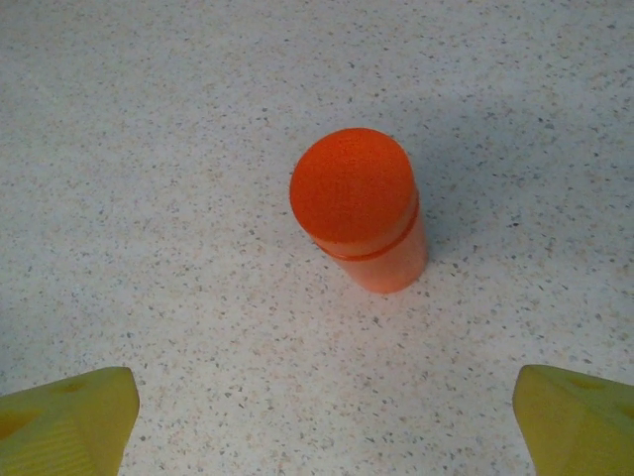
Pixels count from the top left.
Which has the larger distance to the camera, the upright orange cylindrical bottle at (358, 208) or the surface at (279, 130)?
The surface at (279, 130).
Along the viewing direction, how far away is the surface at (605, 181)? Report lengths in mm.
225 mm.
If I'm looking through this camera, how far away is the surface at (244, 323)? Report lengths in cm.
26.8 cm.
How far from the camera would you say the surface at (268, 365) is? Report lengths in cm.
25.4 cm.
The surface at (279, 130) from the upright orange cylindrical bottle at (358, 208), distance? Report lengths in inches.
7.2 in.
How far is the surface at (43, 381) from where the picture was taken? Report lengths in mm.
307 mm.
